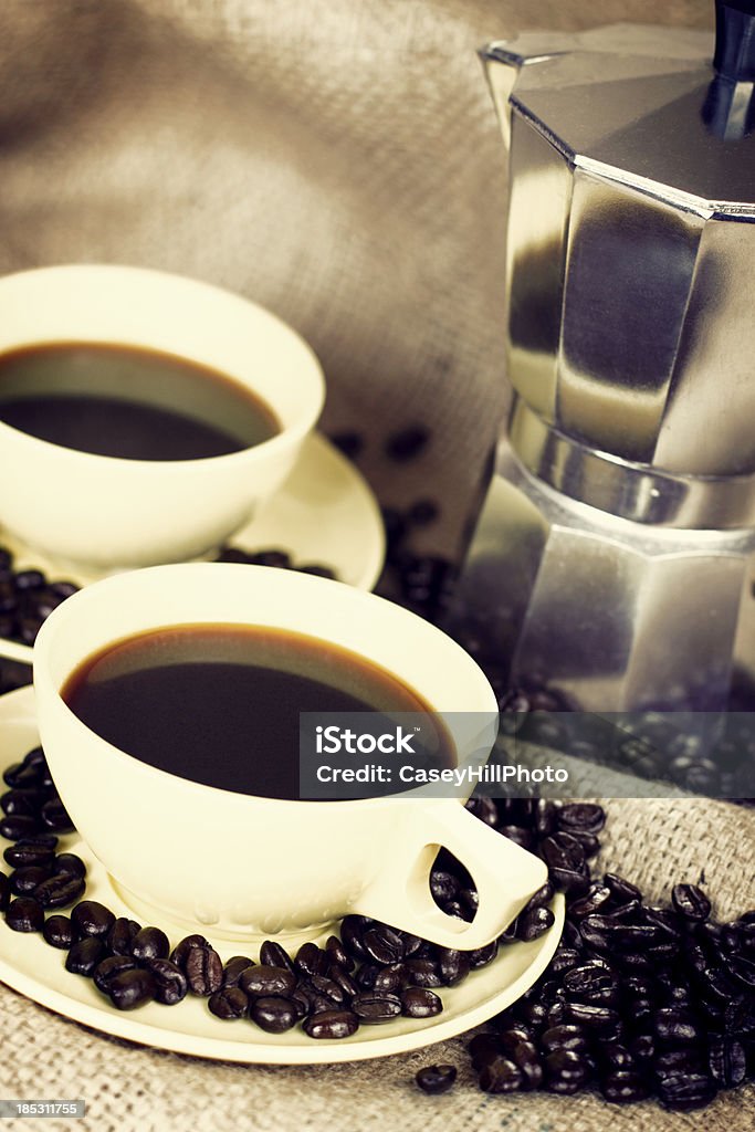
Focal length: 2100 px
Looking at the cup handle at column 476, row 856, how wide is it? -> 36 millimeters.
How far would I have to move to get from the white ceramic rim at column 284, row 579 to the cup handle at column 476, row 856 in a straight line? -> 88 millimeters.
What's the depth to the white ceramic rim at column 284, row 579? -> 460 millimeters.
